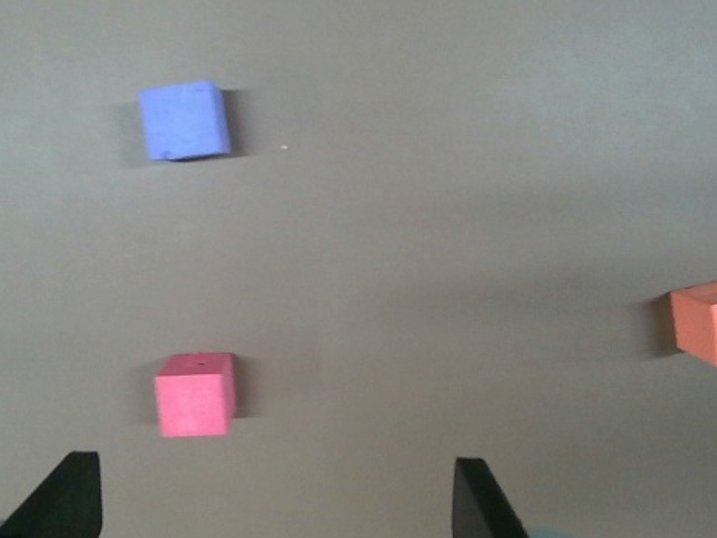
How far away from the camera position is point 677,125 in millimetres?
573

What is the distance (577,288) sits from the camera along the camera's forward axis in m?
0.60

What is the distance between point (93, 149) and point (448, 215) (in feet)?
1.11

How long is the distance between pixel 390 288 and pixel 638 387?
272 millimetres

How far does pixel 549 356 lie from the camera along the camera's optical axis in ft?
1.99

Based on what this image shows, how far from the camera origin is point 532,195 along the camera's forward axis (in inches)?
22.68

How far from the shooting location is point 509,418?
0.62 metres

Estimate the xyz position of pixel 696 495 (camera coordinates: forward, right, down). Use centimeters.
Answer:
(64.6, 35.0, 23.5)

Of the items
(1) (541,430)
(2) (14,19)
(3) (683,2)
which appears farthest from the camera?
(1) (541,430)

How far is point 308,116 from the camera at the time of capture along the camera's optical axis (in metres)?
0.55

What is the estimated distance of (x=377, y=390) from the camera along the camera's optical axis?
601 mm

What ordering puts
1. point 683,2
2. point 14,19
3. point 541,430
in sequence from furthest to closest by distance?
point 541,430 > point 683,2 > point 14,19

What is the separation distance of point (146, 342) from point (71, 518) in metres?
0.47

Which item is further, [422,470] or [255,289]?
[422,470]

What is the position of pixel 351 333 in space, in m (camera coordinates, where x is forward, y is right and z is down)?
(0.588, -0.008, 0.063)

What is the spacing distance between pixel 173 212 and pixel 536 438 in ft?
1.40

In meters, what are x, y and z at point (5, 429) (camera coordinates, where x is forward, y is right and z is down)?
(0.584, -0.360, 0.163)

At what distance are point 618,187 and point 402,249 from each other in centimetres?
21.1

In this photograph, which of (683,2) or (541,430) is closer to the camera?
(683,2)

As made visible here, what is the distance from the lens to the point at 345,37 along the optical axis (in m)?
0.54

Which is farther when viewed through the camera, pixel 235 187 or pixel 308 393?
pixel 308 393

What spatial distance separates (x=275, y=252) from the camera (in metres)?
0.57

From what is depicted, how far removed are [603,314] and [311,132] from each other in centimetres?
33.5
